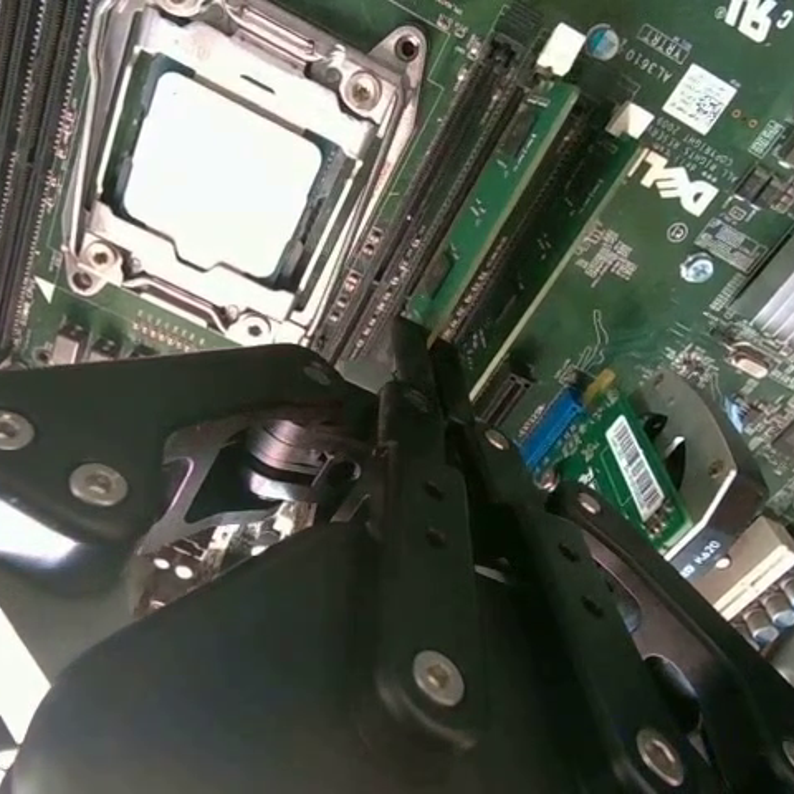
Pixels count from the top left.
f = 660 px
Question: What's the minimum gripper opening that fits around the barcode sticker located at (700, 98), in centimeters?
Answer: 1.3 centimeters.

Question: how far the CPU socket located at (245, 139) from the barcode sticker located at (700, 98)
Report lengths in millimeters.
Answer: 109 millimeters.

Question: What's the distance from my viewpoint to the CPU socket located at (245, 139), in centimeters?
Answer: 15.9 centimeters.

